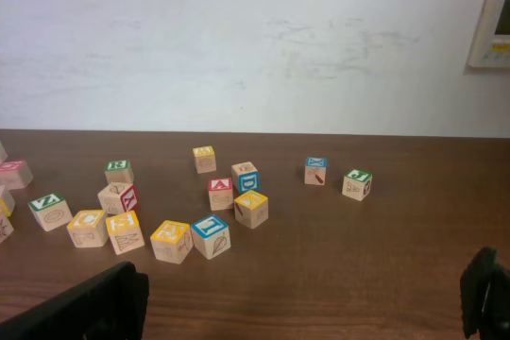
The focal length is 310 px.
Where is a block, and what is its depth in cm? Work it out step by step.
Location: (171, 237)
Endpoints: (151, 237), (193, 246)
Span in the image = √((193 - 151)² + (246 - 237)²) = 43 px
Actual span ≈ 4.3 cm
Depth = focal length × actual span / span in the image = 310 × 4.3 / 43 = 31.0 cm
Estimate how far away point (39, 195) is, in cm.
42.9
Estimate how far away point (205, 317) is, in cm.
26.9
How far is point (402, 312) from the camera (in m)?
0.28
